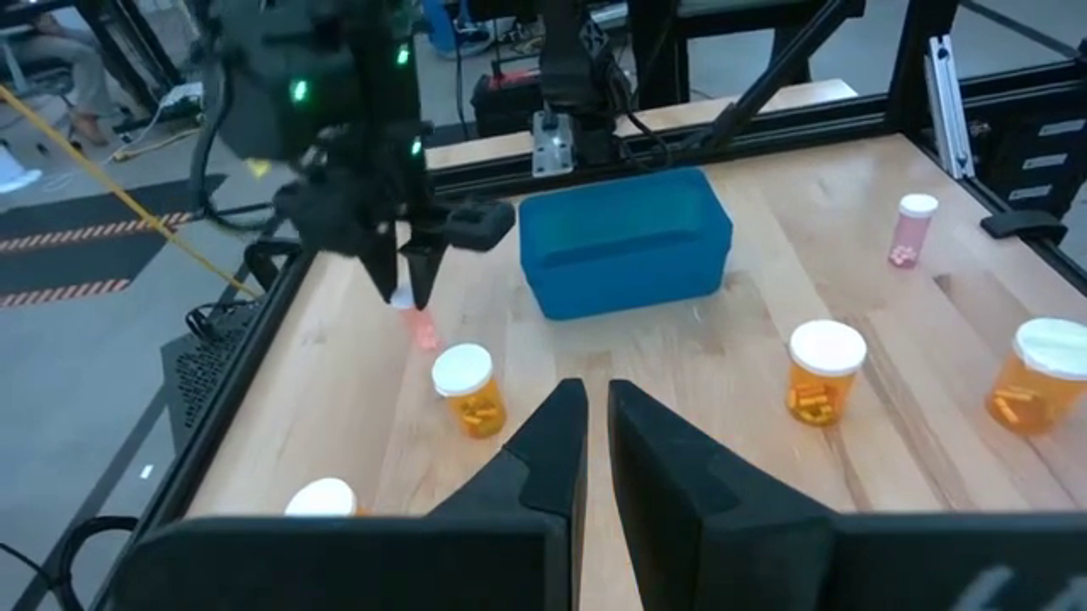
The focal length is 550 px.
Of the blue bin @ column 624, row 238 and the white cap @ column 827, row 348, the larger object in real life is the blue bin.
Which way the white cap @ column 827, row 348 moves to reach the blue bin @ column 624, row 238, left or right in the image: left.
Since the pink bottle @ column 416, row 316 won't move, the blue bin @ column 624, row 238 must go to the left in the image to meet it.
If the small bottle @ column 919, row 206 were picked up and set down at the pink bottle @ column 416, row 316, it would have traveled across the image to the left.
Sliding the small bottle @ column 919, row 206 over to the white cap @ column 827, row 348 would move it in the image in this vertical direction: down.
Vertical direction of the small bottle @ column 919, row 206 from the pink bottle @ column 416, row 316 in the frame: up
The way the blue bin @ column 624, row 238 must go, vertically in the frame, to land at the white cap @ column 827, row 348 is down.
